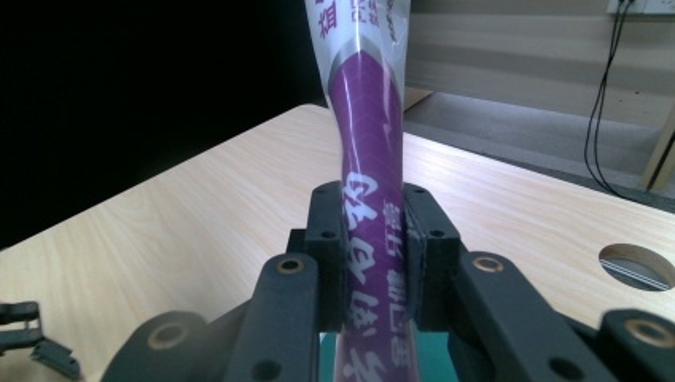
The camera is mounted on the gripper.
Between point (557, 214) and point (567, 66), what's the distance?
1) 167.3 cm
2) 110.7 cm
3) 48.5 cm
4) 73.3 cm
2
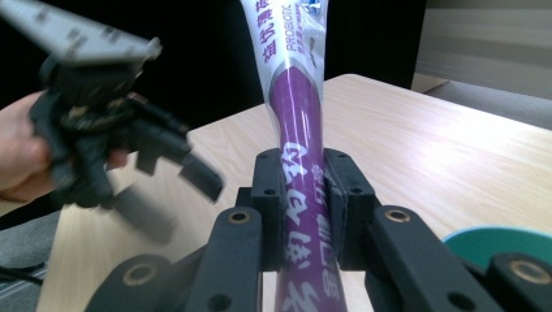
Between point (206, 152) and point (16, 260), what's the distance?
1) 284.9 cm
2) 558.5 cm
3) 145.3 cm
3
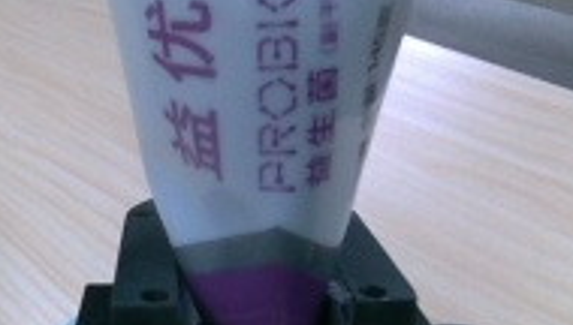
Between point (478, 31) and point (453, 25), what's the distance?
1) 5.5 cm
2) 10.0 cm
1
